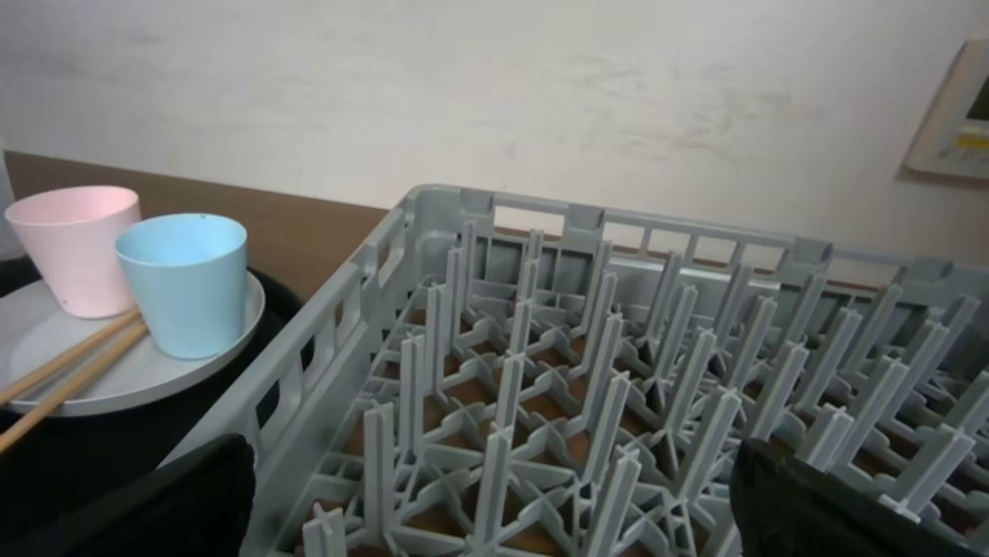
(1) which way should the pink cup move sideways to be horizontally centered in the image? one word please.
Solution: Right.
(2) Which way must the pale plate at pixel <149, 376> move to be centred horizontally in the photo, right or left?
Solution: Right.
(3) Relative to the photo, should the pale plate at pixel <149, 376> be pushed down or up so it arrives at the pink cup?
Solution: Up.
